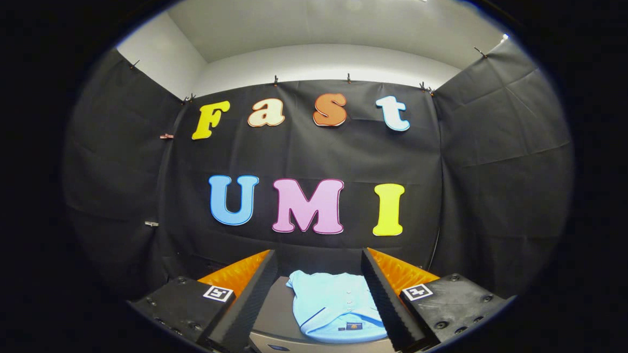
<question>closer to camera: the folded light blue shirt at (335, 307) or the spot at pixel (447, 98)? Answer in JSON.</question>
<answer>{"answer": "folded light blue shirt at (335, 307)"}</answer>
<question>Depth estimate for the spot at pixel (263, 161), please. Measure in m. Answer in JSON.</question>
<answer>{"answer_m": 0.919}</answer>
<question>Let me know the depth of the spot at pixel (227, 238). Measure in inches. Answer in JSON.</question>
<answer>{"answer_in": 32.3}</answer>
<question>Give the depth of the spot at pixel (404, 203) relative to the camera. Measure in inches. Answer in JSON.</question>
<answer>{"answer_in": 31.2}</answer>
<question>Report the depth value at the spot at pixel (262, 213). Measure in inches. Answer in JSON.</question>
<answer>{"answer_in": 33.5}</answer>
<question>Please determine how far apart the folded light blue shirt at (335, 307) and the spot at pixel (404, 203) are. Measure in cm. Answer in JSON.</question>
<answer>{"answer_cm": 67.3}</answer>
